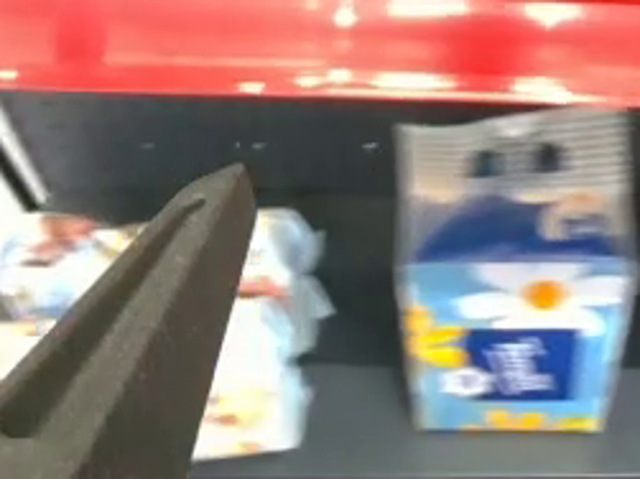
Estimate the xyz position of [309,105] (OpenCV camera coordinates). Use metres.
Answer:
(-0.005, -0.112, 0.725)

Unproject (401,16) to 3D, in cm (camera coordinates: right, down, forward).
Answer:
(2.9, -7.7, 29.1)

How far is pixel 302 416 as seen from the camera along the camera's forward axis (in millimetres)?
654

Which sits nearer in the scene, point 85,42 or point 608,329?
point 85,42

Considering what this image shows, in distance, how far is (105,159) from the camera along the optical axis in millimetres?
816

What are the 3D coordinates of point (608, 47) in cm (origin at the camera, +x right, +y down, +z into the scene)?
(10.1, -6.8, 28.3)

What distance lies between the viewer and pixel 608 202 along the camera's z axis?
48.2 cm

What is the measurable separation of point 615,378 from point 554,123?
265mm

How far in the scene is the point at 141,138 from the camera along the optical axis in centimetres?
78.8

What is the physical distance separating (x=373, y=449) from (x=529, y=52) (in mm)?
404

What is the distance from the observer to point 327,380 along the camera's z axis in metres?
0.671

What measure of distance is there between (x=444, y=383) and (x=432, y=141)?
0.181 meters

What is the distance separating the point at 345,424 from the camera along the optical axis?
0.642 meters

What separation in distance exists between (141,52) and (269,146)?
45.8 cm

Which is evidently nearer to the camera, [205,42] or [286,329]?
[205,42]

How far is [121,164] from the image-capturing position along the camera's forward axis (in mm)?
820

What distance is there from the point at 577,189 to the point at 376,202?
0.320 metres

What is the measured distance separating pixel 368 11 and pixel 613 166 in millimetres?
245

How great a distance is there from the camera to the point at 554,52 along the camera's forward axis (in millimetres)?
287

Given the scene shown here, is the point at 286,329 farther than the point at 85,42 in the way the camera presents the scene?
Yes

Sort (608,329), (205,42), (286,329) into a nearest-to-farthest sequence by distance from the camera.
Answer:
(205,42) < (608,329) < (286,329)

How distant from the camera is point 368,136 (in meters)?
0.739

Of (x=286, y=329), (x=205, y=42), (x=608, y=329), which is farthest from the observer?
(x=286, y=329)
